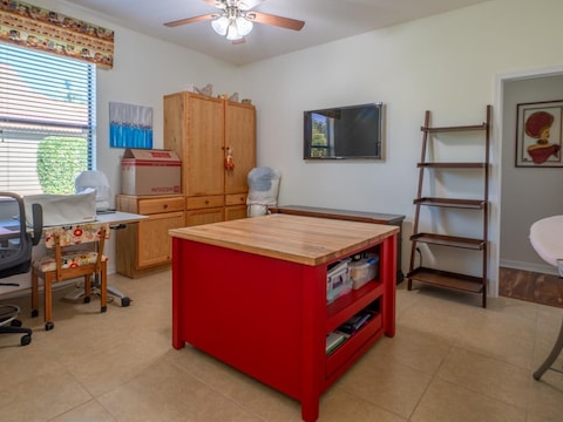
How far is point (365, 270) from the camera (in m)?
2.08
